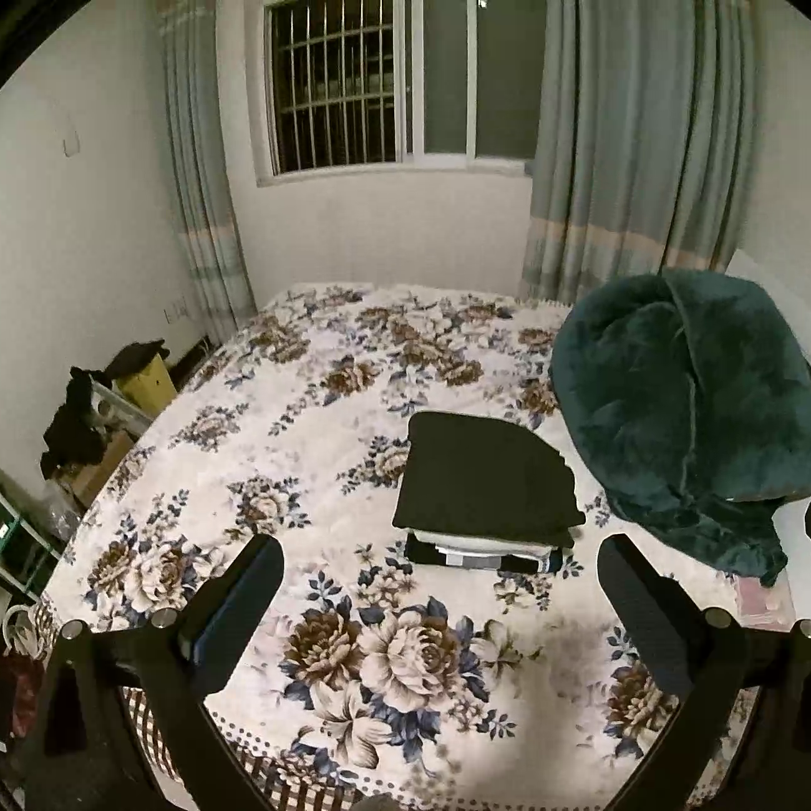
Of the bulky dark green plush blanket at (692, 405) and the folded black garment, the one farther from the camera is the bulky dark green plush blanket.
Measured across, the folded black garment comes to 12.2 in.
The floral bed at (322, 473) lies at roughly 33.2 in from the camera.
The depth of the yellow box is 55.7 in.
